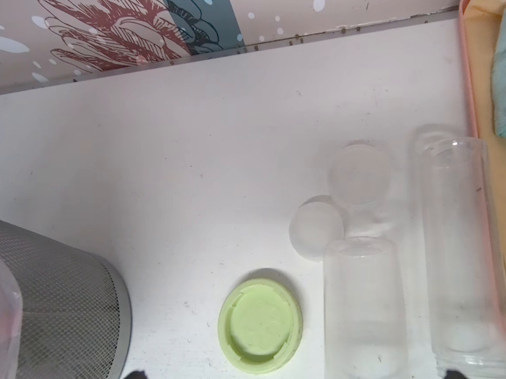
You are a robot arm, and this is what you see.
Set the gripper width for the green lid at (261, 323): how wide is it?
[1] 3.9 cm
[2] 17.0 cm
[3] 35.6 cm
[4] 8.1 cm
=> 4
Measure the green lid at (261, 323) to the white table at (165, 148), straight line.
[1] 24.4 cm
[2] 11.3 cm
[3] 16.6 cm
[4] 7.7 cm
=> 1
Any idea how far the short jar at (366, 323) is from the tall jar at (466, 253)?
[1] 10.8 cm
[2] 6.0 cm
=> 1
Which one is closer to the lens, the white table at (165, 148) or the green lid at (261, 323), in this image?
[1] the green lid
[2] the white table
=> 1
